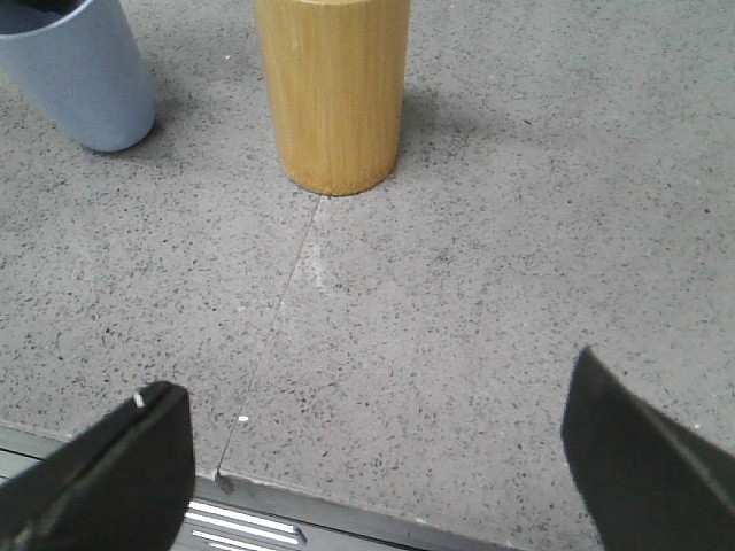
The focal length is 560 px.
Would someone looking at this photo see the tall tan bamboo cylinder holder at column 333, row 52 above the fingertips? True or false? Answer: True.
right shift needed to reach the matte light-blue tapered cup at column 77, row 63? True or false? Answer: false
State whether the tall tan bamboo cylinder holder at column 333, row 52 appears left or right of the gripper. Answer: The answer is left.
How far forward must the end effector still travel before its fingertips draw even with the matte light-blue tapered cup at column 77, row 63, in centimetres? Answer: The matte light-blue tapered cup at column 77, row 63 is 23.4 centimetres ahead.
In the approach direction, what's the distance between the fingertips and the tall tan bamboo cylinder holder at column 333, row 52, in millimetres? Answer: About 195 millimetres along the axis.
